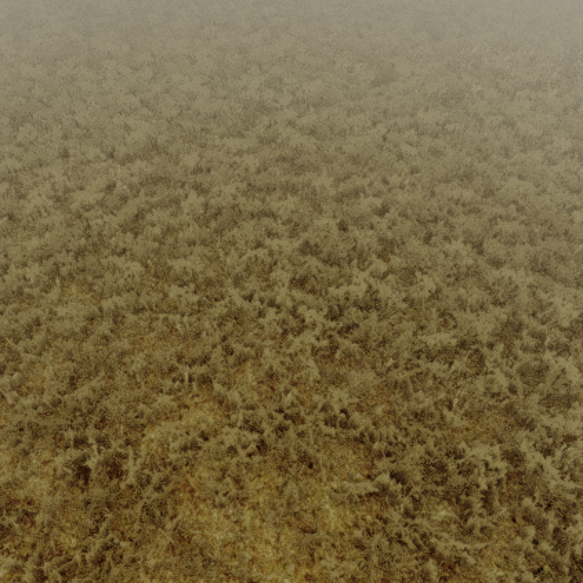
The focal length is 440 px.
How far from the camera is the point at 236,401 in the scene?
254 inches

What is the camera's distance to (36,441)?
5.98 meters

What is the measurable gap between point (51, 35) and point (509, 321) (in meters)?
19.3

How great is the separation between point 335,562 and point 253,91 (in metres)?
11.8

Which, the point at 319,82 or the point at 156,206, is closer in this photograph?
the point at 156,206

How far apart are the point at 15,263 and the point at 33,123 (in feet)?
19.6

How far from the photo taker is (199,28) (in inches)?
705

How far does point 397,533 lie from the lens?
5.82 meters

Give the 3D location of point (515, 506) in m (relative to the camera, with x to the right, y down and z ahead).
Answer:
(2.72, 2.60, 6.15)

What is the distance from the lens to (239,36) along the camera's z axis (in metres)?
16.7

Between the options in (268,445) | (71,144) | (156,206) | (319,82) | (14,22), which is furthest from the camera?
(14,22)

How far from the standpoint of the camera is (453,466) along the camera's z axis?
6.06m

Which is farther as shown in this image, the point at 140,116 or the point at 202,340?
the point at 140,116

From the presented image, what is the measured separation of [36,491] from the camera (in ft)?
18.3

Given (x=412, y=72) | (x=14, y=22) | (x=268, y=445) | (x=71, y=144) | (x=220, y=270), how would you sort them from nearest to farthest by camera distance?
(x=268, y=445)
(x=220, y=270)
(x=71, y=144)
(x=412, y=72)
(x=14, y=22)

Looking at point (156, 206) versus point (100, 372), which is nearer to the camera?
point (100, 372)

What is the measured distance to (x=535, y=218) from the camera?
1003 cm

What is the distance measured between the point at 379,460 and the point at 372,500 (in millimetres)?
480

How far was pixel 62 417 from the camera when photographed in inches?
228

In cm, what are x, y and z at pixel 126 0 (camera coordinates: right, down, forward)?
(-835, -1472, 2009)

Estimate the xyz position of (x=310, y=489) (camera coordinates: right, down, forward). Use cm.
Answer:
(19, 248, 602)

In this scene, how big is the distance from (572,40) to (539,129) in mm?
8372

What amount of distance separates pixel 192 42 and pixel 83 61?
457 centimetres
